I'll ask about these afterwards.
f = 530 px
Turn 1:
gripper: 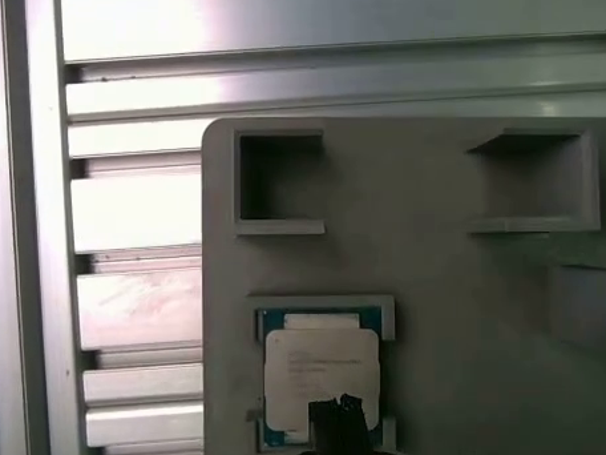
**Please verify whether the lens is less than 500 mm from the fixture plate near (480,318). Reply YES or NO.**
YES

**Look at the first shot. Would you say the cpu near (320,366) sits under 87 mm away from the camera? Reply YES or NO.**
NO

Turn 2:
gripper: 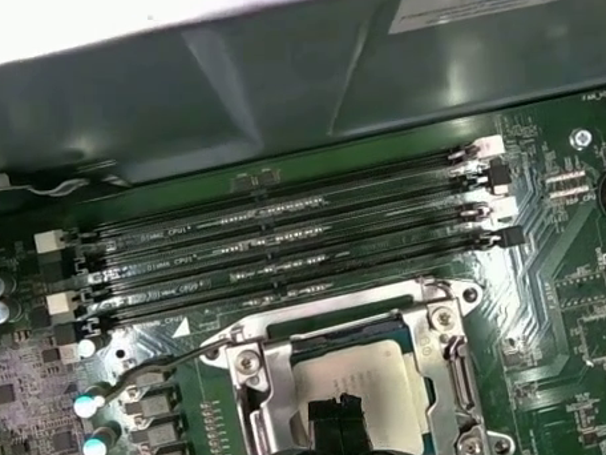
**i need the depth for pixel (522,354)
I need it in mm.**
190

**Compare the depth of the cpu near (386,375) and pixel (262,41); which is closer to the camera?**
pixel (262,41)

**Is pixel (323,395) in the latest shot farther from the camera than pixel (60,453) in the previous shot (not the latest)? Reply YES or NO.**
NO

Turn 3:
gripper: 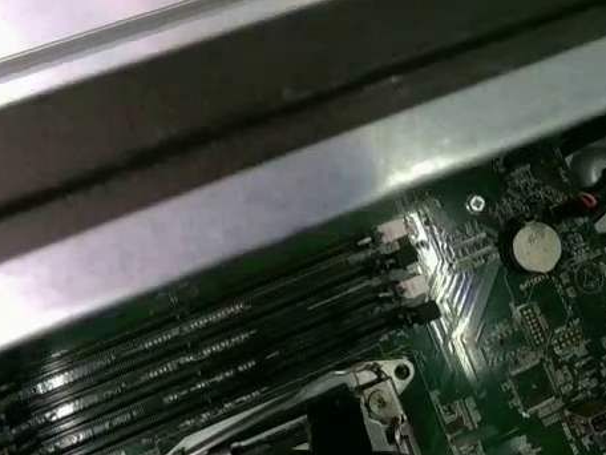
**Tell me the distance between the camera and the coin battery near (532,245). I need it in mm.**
200

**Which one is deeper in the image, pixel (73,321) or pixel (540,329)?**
pixel (540,329)

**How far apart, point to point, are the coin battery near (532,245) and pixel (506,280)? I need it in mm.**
16

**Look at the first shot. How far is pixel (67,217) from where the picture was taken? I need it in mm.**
220

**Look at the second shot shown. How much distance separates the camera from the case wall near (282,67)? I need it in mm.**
97

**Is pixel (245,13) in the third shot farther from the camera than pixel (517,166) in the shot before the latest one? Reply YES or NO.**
YES

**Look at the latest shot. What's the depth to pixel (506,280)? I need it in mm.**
203

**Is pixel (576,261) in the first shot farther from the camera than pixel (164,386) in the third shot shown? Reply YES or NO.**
YES

